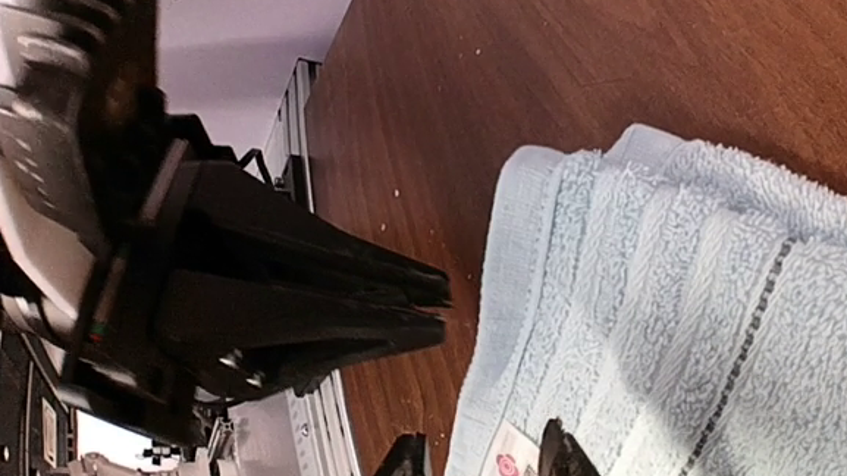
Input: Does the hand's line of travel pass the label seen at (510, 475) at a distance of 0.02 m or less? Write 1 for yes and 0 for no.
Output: 0
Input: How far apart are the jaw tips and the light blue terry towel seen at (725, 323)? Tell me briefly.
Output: About 0.055 m straight-line.
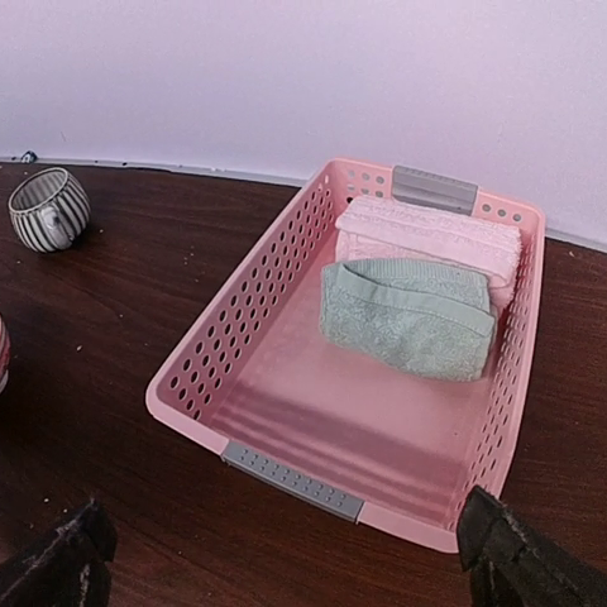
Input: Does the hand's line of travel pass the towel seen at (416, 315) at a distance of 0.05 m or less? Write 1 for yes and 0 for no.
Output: 0
